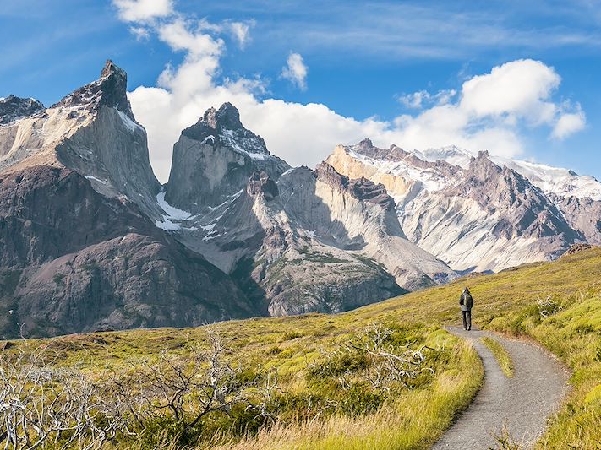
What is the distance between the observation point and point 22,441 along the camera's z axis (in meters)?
11.0

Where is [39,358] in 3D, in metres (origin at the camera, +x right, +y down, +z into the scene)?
(-6.08, 3.11, 12.21)

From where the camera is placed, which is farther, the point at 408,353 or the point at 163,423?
the point at 408,353

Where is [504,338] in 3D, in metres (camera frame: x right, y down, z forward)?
(11.94, 6.65, 30.98)

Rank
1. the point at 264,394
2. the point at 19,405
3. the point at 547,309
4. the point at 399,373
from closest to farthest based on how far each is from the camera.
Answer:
the point at 19,405 → the point at 264,394 → the point at 399,373 → the point at 547,309

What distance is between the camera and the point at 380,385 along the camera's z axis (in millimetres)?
19072

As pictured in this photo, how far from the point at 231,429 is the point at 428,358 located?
12.2 m

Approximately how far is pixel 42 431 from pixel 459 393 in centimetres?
1266

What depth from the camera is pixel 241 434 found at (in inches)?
593

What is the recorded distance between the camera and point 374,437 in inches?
475

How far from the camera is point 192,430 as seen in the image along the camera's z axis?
14.3 metres

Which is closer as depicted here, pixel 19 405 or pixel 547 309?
pixel 19 405

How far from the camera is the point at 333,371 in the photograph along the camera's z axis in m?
24.8

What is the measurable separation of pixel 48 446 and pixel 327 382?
11.4 metres

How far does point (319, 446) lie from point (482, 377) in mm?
10478

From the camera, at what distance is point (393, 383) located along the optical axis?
19.7 metres

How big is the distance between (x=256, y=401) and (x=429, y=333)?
16.2 meters

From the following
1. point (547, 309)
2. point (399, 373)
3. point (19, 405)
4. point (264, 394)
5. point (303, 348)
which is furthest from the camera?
point (303, 348)

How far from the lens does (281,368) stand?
96.3 ft

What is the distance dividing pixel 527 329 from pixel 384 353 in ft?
42.7

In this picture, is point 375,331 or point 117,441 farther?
point 375,331

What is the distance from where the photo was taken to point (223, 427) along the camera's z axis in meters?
14.8

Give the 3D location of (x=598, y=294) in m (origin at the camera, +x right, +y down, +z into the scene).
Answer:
(17.94, 4.18, 31.83)
